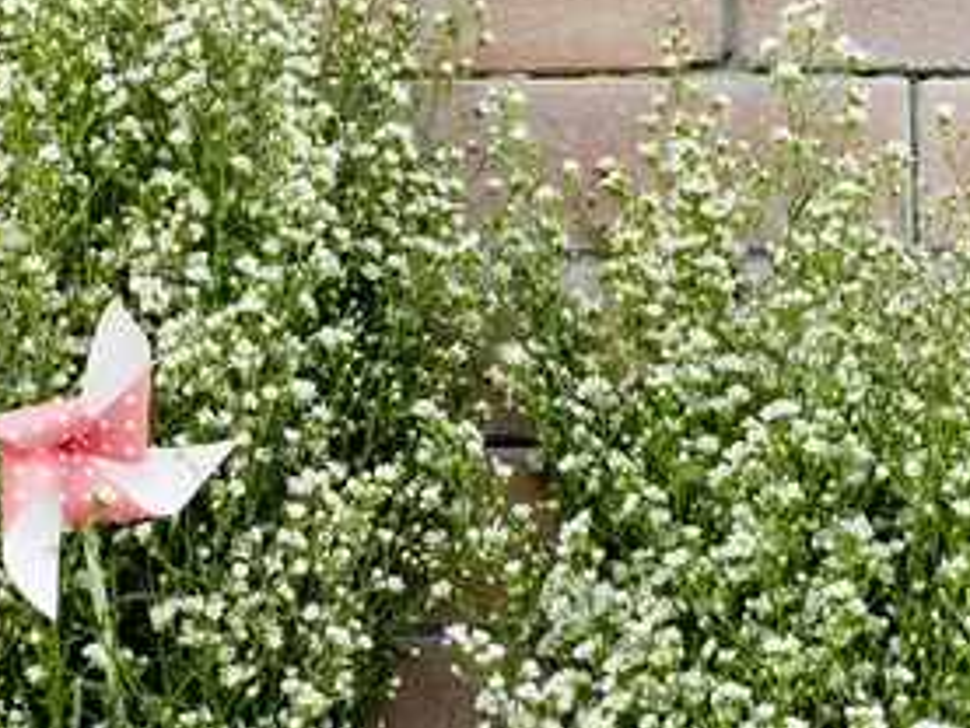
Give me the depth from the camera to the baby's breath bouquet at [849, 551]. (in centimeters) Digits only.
129.9
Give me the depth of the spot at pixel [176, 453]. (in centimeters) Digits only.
128.0
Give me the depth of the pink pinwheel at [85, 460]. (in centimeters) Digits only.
127.6
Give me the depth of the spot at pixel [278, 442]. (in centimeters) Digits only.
134.4
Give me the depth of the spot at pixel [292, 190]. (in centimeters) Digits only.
129.9
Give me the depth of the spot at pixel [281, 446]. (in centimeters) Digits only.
133.5
